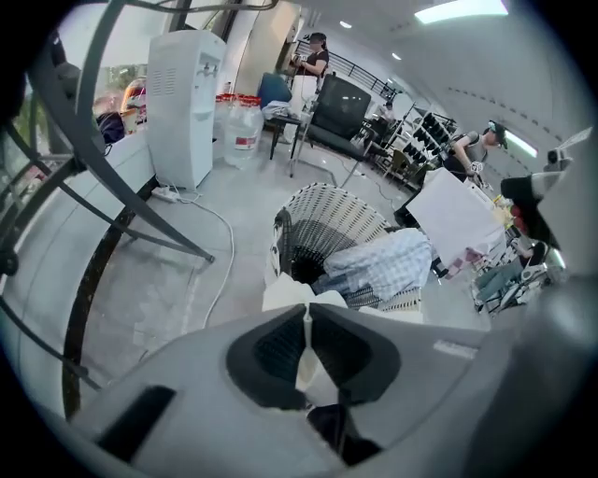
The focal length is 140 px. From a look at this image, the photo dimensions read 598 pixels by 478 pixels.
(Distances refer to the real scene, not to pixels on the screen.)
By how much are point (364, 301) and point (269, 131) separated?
264.6 cm

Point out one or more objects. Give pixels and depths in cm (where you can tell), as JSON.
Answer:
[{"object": "thin white cloth", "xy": [301, 291]}, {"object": "basket", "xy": [332, 218], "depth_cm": 49.7}, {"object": "water dispenser", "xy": [186, 103]}]

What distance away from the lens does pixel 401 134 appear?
8.270ft

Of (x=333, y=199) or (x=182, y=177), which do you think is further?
(x=182, y=177)

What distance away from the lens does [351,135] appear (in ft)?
3.88

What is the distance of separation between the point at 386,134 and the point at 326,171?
8.536 feet

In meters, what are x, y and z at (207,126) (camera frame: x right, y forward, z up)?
(-0.563, 0.609, 0.642)

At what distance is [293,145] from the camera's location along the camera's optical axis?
1426mm

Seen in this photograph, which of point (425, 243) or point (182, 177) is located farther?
point (182, 177)

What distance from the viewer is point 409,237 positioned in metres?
0.33

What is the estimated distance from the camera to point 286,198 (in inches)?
38.97

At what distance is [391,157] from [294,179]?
9.293ft

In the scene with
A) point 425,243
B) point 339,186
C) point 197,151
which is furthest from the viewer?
point 339,186

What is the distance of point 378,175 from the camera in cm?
271.9

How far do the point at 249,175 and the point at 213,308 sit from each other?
94.3 cm

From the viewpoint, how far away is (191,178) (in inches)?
25.98

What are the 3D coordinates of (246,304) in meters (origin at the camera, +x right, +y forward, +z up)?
(-0.222, 0.490, -0.267)

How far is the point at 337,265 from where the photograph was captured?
1.524ft
